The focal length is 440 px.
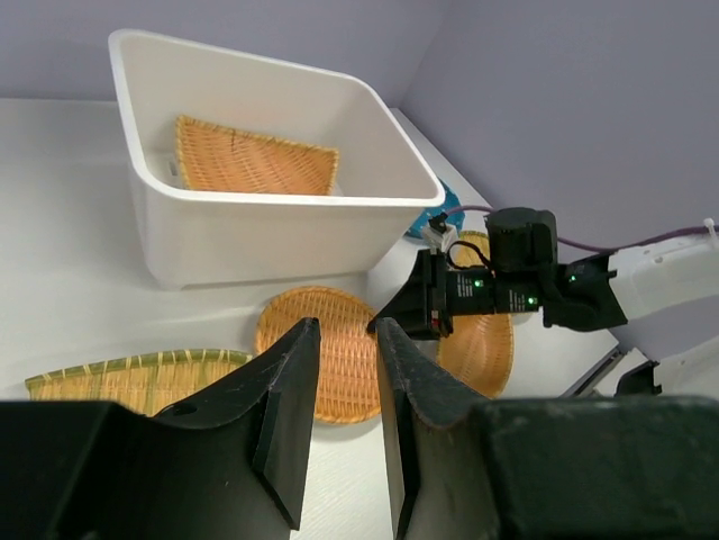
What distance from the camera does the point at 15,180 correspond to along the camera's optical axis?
1.596ft

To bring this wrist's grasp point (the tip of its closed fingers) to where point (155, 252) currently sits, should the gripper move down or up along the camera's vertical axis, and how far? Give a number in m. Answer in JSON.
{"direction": "up", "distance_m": 0.039}

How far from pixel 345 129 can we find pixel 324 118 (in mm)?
36

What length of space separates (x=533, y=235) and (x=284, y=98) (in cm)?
38.1

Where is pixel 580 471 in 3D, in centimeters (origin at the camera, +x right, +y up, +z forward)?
(1.5, -1.4, 3.0)

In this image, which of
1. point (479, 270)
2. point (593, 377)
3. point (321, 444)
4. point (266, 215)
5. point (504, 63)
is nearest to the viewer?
point (266, 215)

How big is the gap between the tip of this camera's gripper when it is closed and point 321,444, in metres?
0.333

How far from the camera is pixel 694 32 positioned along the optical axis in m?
0.638

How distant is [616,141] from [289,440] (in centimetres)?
83.5

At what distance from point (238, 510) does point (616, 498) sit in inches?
2.21

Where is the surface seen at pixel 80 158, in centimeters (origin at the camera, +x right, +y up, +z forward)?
(-35.4, 14.8, 54.5)

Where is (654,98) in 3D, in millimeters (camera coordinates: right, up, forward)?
(465, 283, 692)

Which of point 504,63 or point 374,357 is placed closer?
point 374,357

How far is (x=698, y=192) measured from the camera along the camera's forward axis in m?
0.680

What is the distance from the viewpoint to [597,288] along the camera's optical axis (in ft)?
1.438

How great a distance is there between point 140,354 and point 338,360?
0.207m

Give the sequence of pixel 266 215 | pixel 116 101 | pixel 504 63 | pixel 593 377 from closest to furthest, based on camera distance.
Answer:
1. pixel 266 215
2. pixel 116 101
3. pixel 593 377
4. pixel 504 63

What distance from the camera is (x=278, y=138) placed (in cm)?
63.3

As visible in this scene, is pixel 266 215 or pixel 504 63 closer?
pixel 266 215

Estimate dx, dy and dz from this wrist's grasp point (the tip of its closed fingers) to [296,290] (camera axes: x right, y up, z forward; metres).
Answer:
(-0.075, -0.001, 0.385)

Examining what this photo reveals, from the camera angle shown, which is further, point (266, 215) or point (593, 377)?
point (593, 377)

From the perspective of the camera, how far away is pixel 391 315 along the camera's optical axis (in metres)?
0.529

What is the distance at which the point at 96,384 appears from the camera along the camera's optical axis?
0.369m

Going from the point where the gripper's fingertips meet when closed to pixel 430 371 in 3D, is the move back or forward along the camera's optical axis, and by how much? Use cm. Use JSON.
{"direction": "back", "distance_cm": 5.5}

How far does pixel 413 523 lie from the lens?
71 mm

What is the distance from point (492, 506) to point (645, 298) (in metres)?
0.477

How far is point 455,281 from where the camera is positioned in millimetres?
512
